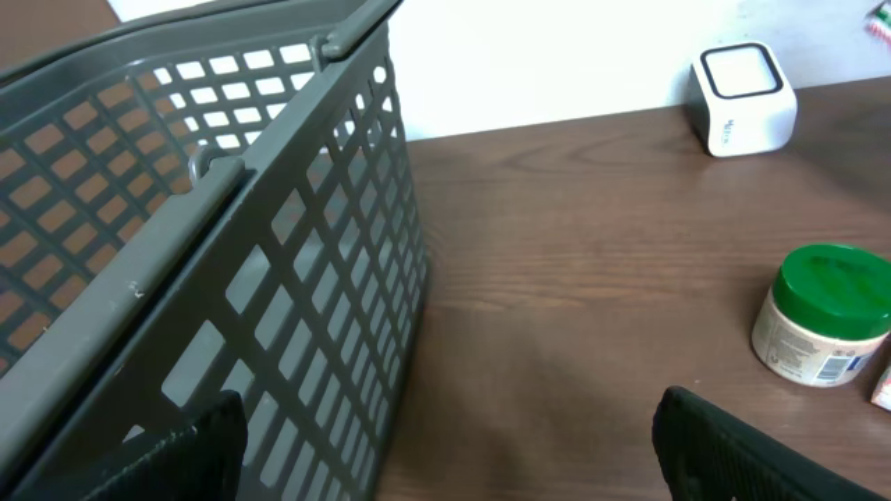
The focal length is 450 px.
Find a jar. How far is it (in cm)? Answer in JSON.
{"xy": [822, 327], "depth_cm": 28.4}
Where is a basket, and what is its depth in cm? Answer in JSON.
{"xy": [196, 283], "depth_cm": 12.3}
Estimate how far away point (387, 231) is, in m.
0.308
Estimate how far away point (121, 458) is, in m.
0.062
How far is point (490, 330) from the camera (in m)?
0.413
